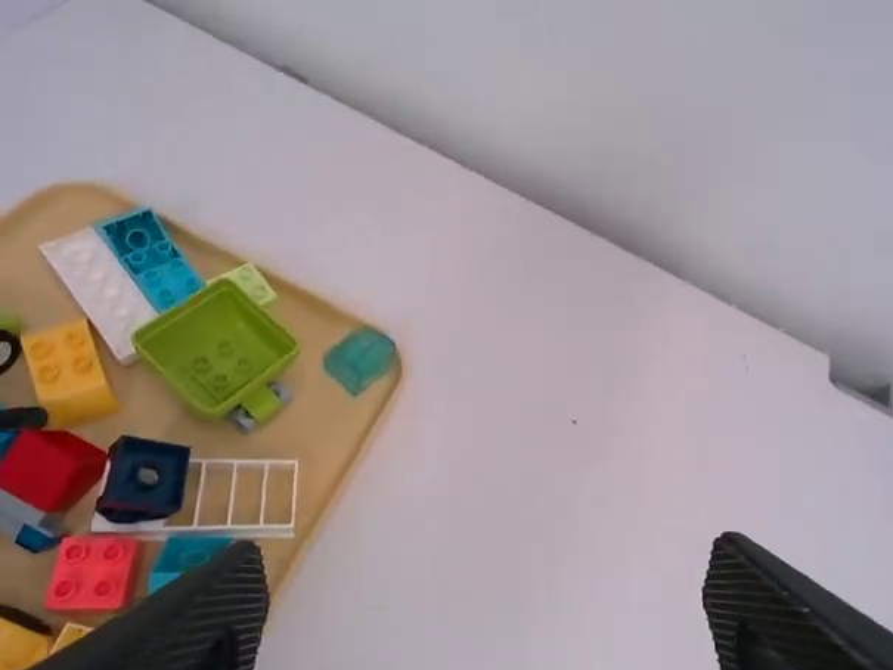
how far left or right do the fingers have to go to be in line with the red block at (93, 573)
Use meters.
0.19 meters left
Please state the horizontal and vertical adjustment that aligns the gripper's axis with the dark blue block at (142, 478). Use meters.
0.16 meters left / 0.10 meters down
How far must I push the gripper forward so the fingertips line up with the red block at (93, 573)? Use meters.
~0.13 meters
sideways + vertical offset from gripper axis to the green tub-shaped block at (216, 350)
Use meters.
0.16 meters left / 0.07 meters down
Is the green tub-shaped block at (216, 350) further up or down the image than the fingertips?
Up
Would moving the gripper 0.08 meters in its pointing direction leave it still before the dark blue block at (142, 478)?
Yes
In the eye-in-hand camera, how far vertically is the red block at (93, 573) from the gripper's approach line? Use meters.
0.14 meters down
